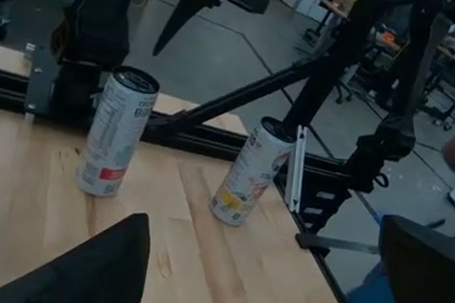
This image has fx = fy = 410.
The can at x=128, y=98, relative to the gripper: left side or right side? left
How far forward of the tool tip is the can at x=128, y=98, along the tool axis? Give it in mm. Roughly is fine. 332
